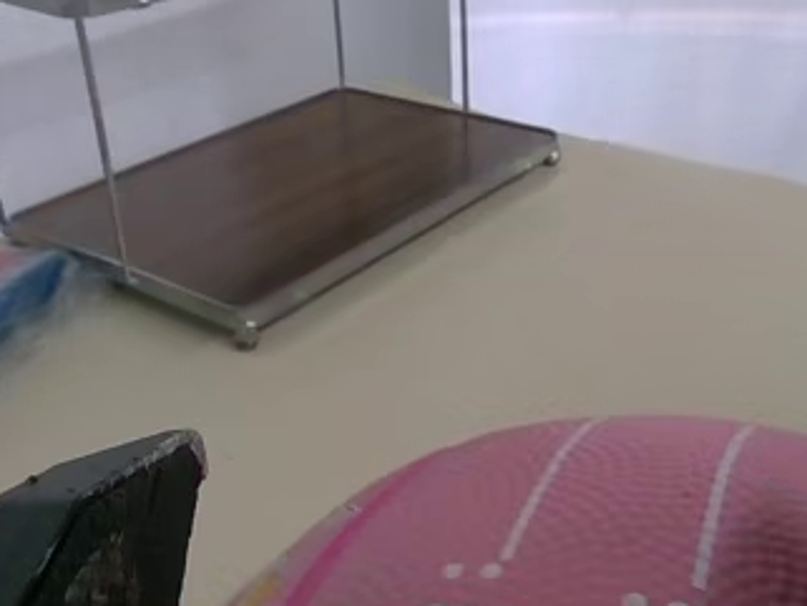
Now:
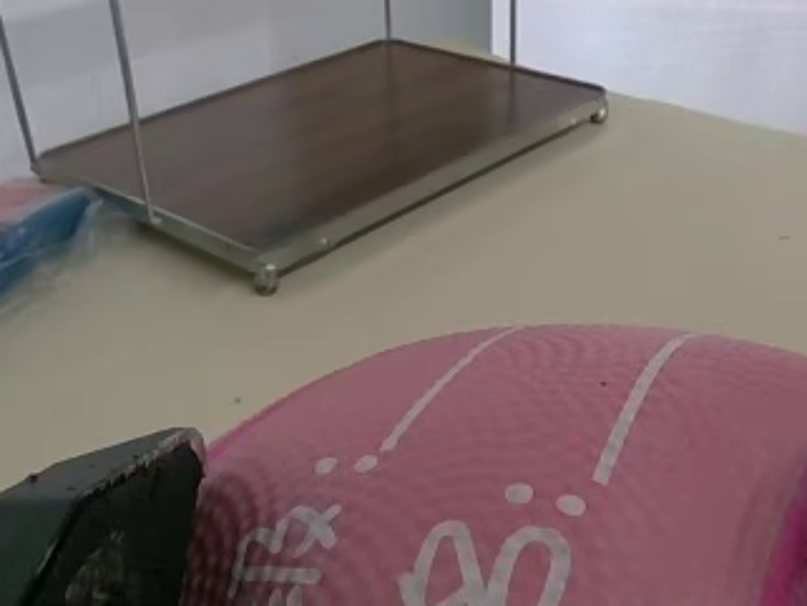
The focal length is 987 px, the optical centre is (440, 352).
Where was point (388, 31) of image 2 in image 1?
[341, 79]
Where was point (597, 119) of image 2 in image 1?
[549, 162]
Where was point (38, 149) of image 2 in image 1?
[8, 211]
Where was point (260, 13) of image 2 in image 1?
[217, 66]
